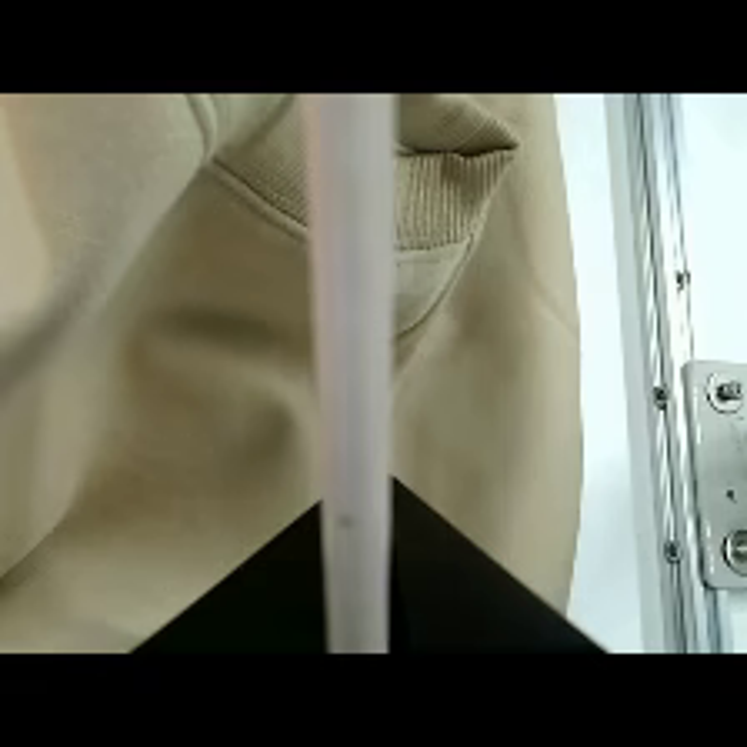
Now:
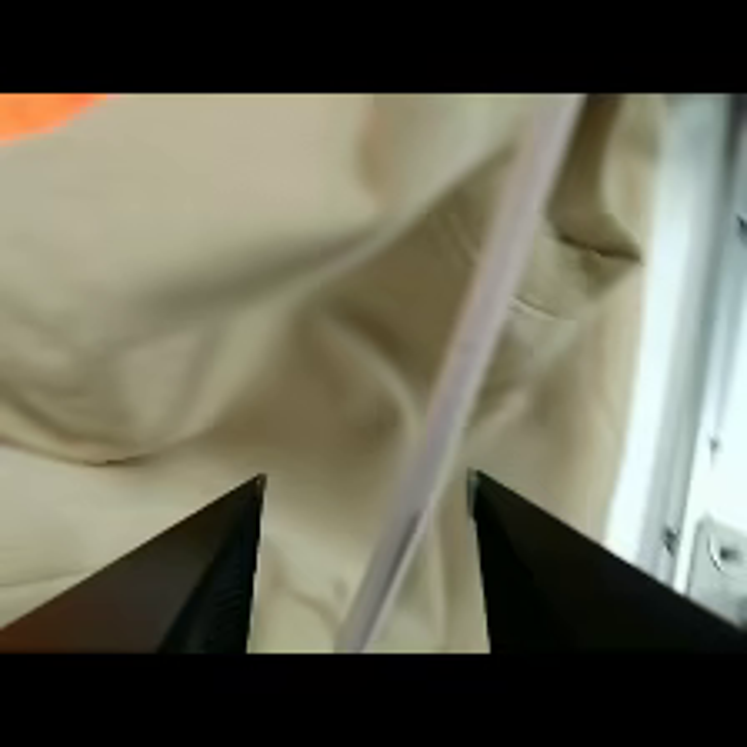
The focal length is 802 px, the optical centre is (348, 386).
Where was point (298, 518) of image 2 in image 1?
[230, 566]
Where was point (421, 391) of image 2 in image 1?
[315, 377]
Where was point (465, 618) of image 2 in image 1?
hidden
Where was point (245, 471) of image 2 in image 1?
[151, 538]
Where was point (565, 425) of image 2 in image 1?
[503, 338]
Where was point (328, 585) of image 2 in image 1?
hidden
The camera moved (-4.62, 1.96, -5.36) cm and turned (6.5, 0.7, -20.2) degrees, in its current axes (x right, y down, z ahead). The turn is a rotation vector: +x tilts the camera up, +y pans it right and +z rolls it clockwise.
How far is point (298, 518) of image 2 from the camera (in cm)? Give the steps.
Match in image 1: (230, 566)
Lens distortion: small
With the camera's turn undone = (230, 566) rotated by (-6.5, -0.7, 20.2) degrees = (144, 607)
Disparity in x = 144 - 298 = -154 px
Pixels from centre = 144 - 348 = -204 px
Depth = (focal length × move right - pixels from centre × move ahead) / disparity = (802 × (-4.62) - (-204) × (-5.36)) / (-154) = (-3705.24 - 1093.44) / (-154) = -4798.68 / (-154) = 31.2 cm
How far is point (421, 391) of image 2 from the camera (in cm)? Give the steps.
Match in image 1: (315, 377)
Lens distortion: small
With the camera's turn undone = (315, 377) rotated by (-6.5, -0.7, 20.2) degrees = (294, 454)
Disparity in x = 294 - 421 = -127 px
Pixels from centre = 294 - 348 = -54 px
Depth = (focal length × move right - pixels from centre × move ahead) / disparity = (802 × (-4.62) - (-54) × (-5.36)) / (-127) = (-3705.24 - 289.44) / (-127) = -3994.68 / (-127) = 31.5 cm
